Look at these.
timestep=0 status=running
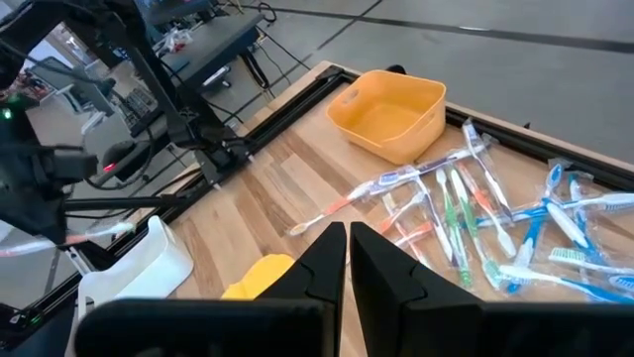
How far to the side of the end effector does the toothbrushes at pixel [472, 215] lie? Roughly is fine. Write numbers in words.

right eight inches

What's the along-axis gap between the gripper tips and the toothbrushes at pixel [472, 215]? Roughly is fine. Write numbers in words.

eleven inches

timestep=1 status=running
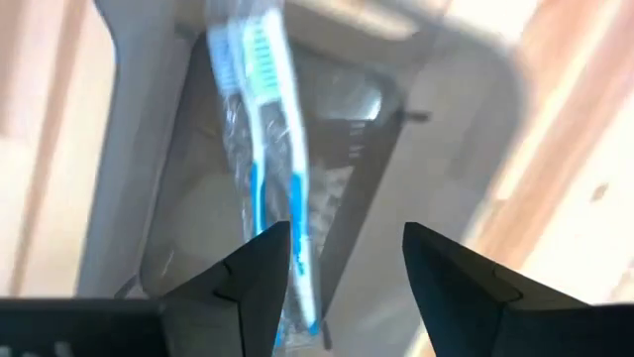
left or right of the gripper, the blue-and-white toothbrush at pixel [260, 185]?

left

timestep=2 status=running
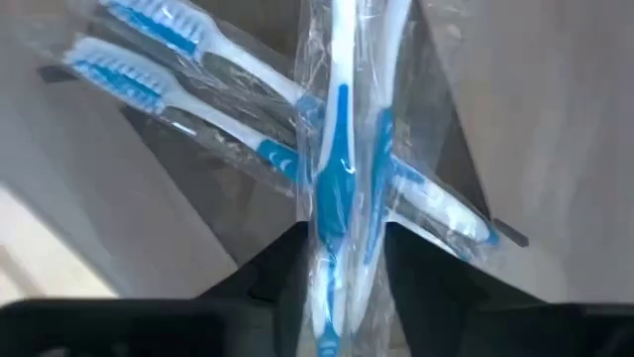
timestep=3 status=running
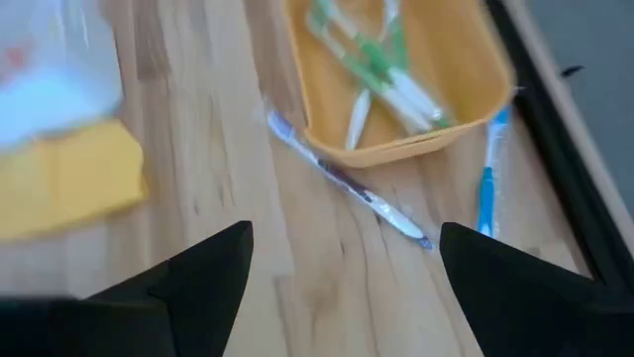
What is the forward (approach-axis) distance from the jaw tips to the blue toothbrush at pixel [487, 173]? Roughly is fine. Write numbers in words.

six inches

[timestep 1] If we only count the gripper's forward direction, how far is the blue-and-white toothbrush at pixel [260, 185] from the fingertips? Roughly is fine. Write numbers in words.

two inches

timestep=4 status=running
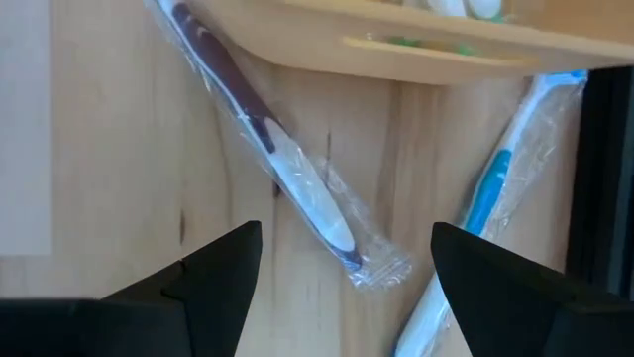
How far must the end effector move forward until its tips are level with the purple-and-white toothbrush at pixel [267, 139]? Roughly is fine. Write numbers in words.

one inch

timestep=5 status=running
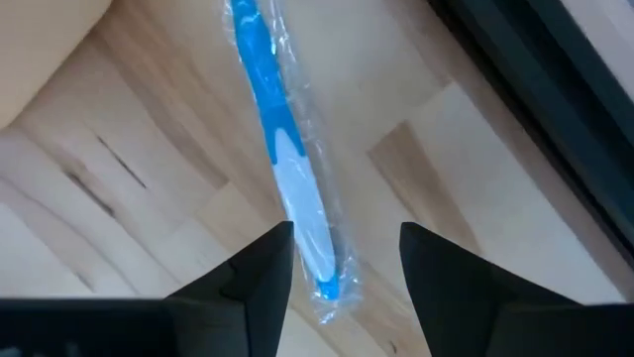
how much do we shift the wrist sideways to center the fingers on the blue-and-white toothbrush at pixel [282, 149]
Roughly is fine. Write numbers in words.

left one inch

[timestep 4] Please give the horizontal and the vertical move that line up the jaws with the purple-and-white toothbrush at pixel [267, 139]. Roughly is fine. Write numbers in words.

left one inch / up one inch

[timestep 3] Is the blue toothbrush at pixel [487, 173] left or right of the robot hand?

right

